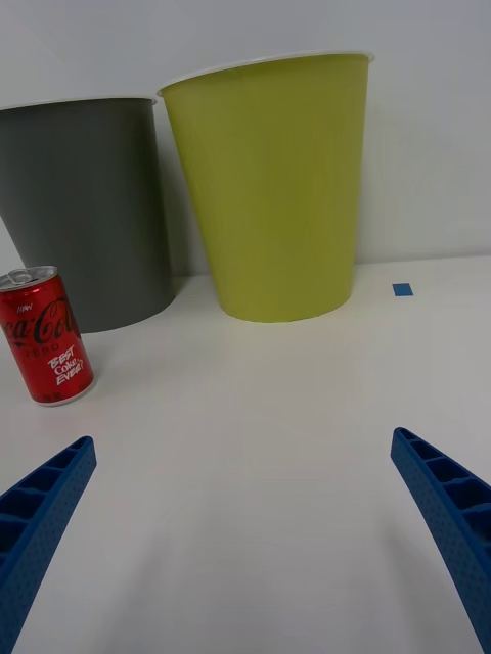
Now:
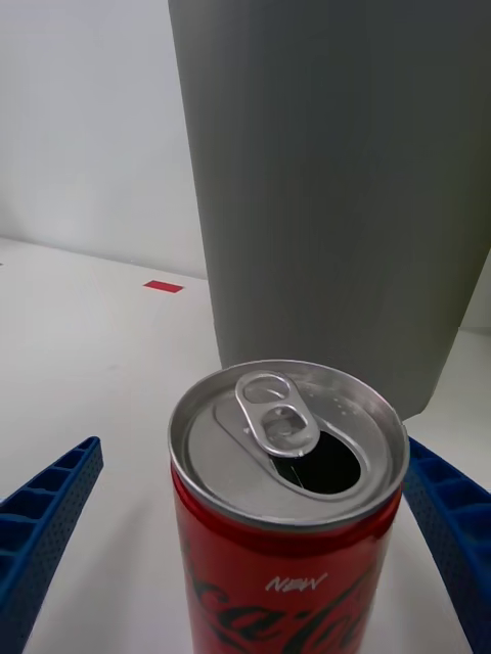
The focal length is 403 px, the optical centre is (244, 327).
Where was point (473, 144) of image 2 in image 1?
[109, 180]
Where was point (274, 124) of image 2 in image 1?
[22, 186]
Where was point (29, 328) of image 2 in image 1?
out of view
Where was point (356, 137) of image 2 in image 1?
[57, 186]
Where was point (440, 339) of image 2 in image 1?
[148, 269]
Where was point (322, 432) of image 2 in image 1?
[35, 278]
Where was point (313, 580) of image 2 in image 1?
[29, 306]
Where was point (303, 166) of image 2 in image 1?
[41, 201]
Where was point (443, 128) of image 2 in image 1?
[91, 177]
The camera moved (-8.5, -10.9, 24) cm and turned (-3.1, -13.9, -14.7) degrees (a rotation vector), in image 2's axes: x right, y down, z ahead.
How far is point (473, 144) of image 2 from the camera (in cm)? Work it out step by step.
Same point in image 1: (109, 180)
Lens distortion: small
Corrected for the turn = (109, 180) rotated by (3.1, 13.9, 14.7) degrees = (252, 144)
Shift in x = 252 - 473 = -221 px
Pixels from centre = 252 - 244 = 8 px
Depth = (focal length × move right - pixels from centre × move ahead) / shift = (403 × (-8.5) - 8 × 24) / (-221) = (-3425.5 - 192) / (-221) = -3617.5 / (-221) = 16.4 cm
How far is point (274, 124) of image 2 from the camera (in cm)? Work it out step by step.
Same point in image 1: (22, 186)
Lens distortion: small
Corrected for the turn = (22, 186) rotated by (3.1, 13.9, 14.7) degrees = (173, 137)
Shift in x = 173 - 274 = -101 px
Pixels from centre = 173 - 244 = -71 px
Depth = (focal length × move right - pixels from centre × move ahead) / shift = (403 × (-8.5) - (-71) × 24) / (-101) = (-3425.5 - (-1704)) / (-101) = -1721.5 / (-101) = 17.0 cm
